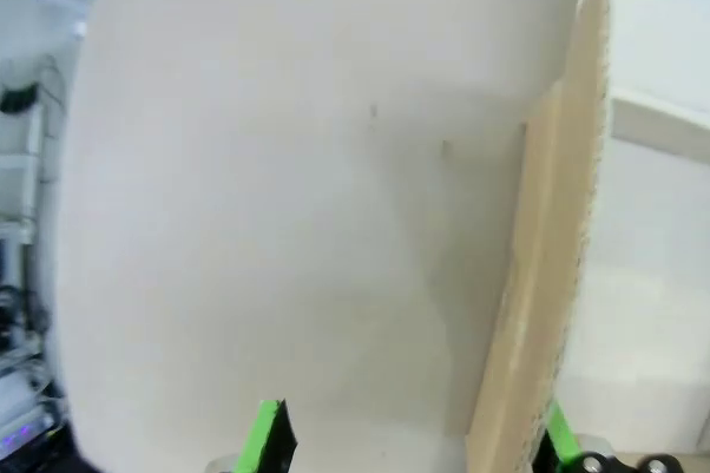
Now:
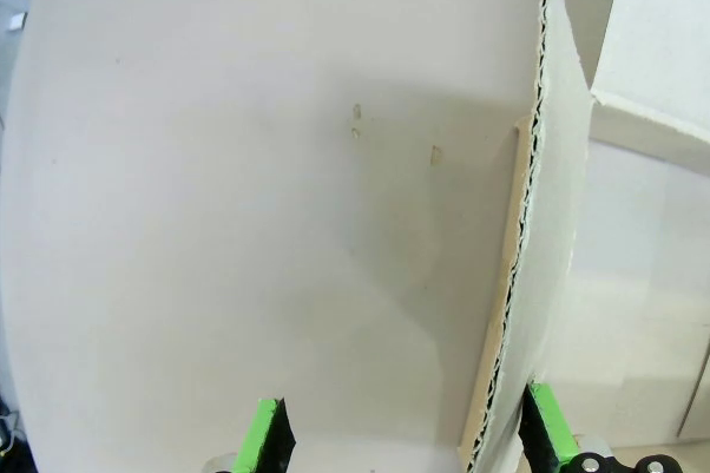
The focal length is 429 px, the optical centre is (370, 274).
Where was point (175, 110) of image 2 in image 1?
[213, 110]
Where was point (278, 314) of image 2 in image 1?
[300, 296]
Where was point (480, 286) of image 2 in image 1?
[489, 276]
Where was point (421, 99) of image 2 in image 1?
[433, 98]
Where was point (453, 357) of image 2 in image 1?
[463, 346]
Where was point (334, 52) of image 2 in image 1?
[353, 56]
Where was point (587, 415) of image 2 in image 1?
[600, 415]
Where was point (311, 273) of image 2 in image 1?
[331, 258]
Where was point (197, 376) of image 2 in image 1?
[226, 351]
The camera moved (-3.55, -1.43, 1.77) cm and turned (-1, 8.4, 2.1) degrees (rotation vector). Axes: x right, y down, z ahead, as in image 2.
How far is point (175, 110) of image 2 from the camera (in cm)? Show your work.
Match in image 1: (213, 110)
Lens distortion: too large to triangulate
Depth ≈ 26.4 cm
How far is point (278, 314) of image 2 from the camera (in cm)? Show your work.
Match in image 1: (300, 296)
Lens distortion: small
With the camera's turn undone = (300, 296) rotated by (1, -8.4, -2.1) degrees = (234, 293)
Parallax in x = 234 − 278 = -44 px
Pixels from centre = 234 − 370 = -136 px
Depth = (focal length × move right − pixels from centre × move ahead) ÷ parallax = (429 × (-3.55) − (-136) × 1.77) ÷ (-44) = (-1522.95 − (-240.72)) ÷ (-44) = -1282.23 ÷ (-44) = 29.1 cm
